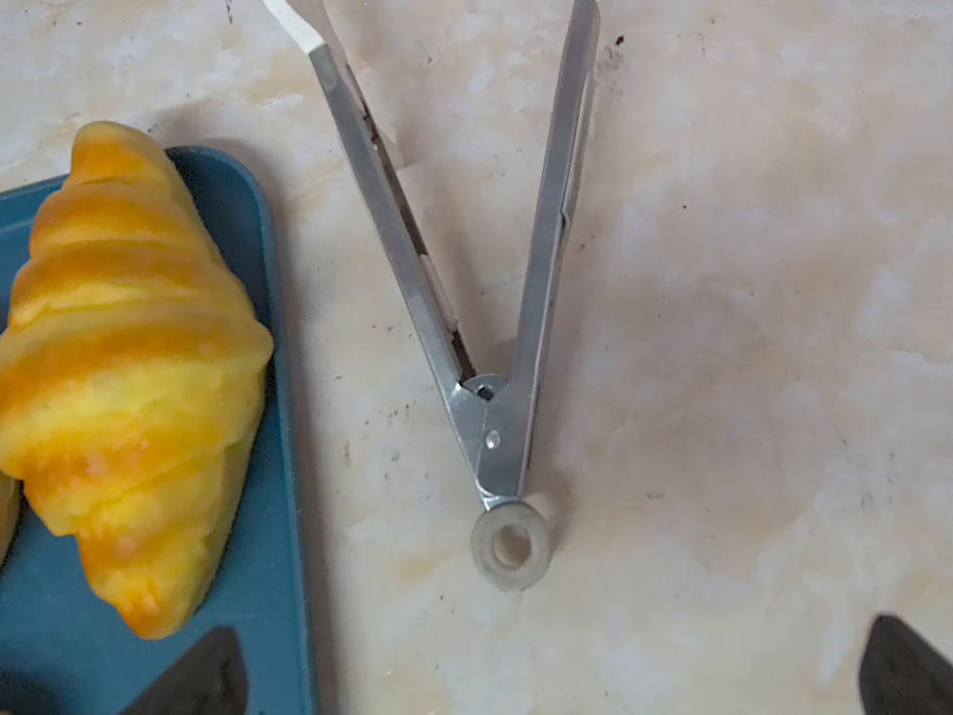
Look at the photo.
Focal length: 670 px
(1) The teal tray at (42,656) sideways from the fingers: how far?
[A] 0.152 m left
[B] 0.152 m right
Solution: A
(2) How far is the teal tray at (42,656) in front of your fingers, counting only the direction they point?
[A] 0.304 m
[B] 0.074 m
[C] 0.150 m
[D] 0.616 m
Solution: B
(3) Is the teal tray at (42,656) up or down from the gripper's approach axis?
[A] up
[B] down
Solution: B
